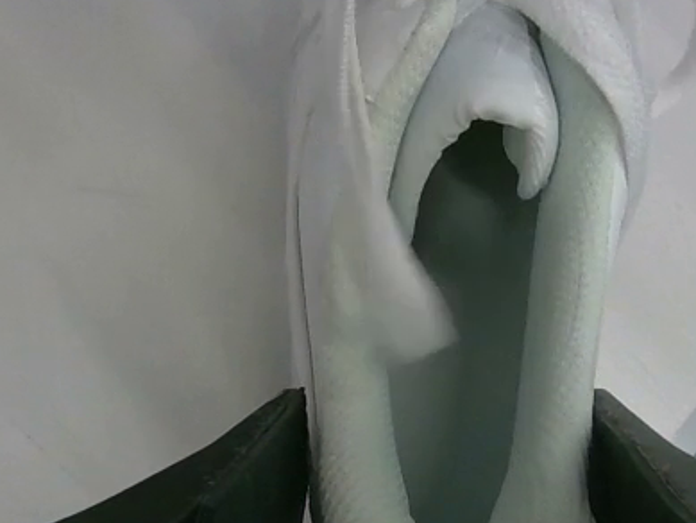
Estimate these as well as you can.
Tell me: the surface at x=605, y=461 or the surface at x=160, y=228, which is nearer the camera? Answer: the surface at x=605, y=461
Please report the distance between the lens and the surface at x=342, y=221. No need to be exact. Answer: ~0.12 m
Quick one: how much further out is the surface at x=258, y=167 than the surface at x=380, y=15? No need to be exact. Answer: ~0.09 m
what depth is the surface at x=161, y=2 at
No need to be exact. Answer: ~0.25 m
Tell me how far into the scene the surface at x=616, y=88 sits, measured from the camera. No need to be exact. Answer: ~0.13 m
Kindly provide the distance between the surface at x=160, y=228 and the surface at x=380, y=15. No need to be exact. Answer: ~0.10 m
